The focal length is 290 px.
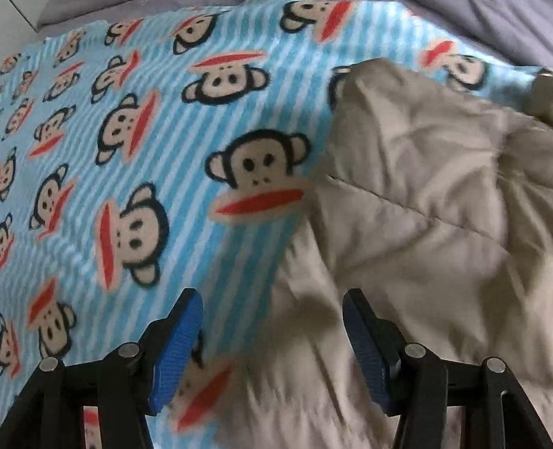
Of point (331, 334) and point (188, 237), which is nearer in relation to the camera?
point (331, 334)

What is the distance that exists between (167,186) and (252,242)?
8.1 centimetres

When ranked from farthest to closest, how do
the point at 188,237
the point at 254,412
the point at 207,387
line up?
1. the point at 188,237
2. the point at 207,387
3. the point at 254,412

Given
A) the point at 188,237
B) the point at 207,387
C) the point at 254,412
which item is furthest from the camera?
the point at 188,237

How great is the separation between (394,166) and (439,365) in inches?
3.98

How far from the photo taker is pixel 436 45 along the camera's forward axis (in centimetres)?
21.7

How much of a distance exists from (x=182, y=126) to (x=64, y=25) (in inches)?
20.92

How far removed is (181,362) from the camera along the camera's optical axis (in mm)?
80

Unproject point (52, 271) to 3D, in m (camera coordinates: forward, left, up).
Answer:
(0.201, 0.202, -0.043)

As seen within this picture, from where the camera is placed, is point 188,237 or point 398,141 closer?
point 398,141

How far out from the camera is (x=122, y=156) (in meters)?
0.225

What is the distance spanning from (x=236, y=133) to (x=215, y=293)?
12.1 centimetres

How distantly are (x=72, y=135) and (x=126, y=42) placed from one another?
158 millimetres

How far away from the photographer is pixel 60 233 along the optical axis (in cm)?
21.1

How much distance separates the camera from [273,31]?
24.1 centimetres

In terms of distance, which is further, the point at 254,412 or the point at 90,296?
the point at 90,296

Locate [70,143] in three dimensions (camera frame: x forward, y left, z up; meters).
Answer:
(0.245, 0.222, 0.087)

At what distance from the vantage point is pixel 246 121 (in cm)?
21.8

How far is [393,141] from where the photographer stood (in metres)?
0.139

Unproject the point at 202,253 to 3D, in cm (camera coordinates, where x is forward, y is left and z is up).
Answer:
(19.1, 5.0, -2.0)

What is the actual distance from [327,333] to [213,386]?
0.087 meters

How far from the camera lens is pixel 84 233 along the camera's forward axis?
20.6 cm

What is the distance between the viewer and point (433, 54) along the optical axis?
21.3 centimetres
